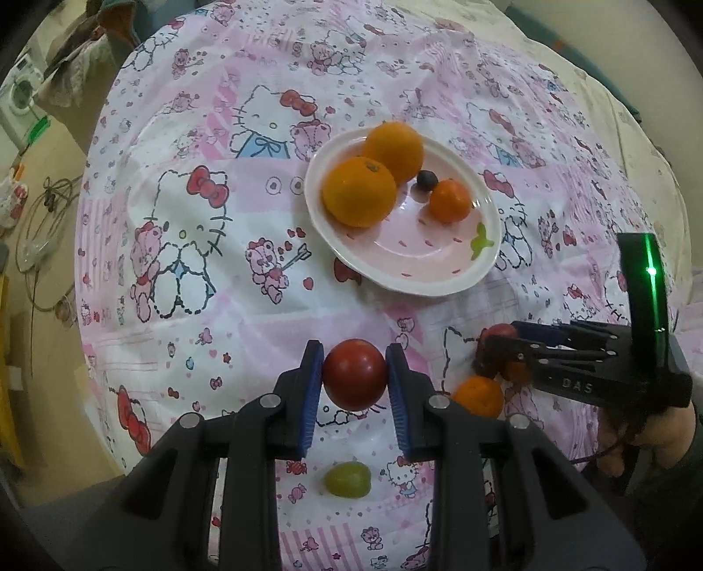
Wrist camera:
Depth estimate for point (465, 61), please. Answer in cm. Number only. 36.0
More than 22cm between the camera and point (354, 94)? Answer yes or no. yes
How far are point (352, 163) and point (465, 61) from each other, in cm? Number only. 42.5
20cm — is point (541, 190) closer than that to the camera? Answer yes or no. no
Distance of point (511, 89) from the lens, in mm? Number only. 385
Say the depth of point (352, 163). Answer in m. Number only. 0.206
